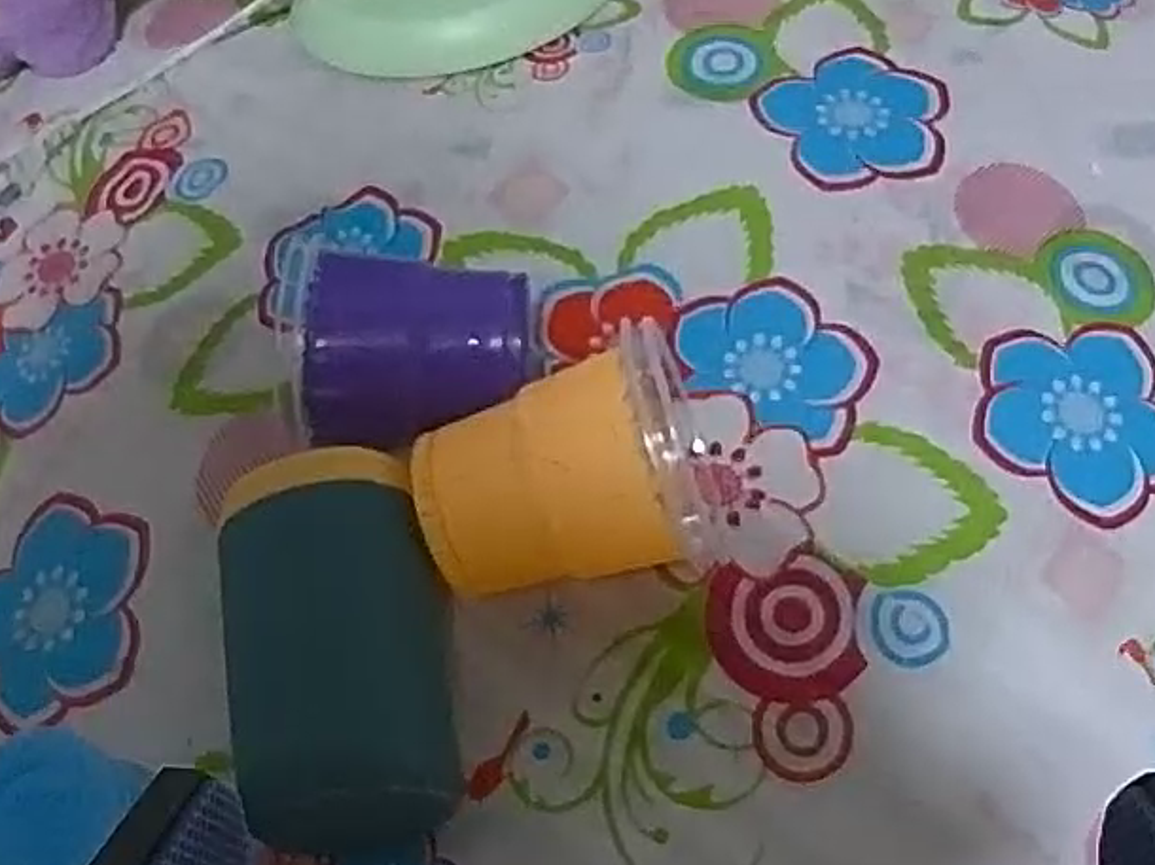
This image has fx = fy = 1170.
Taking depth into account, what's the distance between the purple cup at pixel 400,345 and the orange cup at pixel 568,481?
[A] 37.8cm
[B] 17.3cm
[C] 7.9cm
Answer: C
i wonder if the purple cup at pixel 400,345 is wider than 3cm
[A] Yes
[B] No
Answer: A
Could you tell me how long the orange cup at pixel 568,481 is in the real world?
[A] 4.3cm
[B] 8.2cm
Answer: B
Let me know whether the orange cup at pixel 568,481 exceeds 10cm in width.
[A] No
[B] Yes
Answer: A
